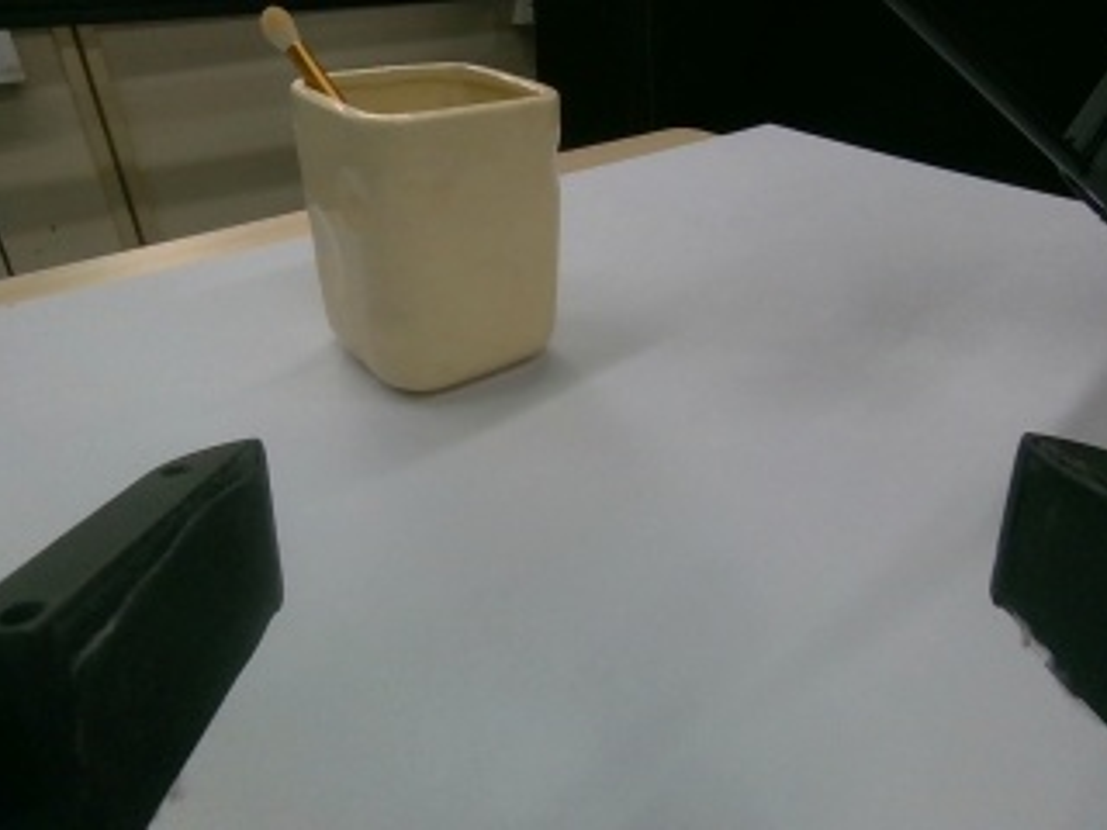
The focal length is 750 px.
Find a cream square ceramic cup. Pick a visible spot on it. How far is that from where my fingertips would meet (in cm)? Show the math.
Where the fingertips would meet: at (625, 464), depth: about 11.4 cm
Cream square ceramic cup: at (430, 181), depth: about 25.1 cm
Ahead = object depth - fingertip depth = 25.1 - 11.4 = 13.7 cm
Right of the fingertips: about -5.4 cm
Down from the fingertips: about -8.6 cm
Distance = sqrt(ahead^2 + right^2 + down^2) = sqrt(13.7^2 + (-5.4)^2 + (-8.6)^2) = 17.1 cm
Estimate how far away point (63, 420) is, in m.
0.29
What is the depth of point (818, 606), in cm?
21.8
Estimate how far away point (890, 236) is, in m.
0.46
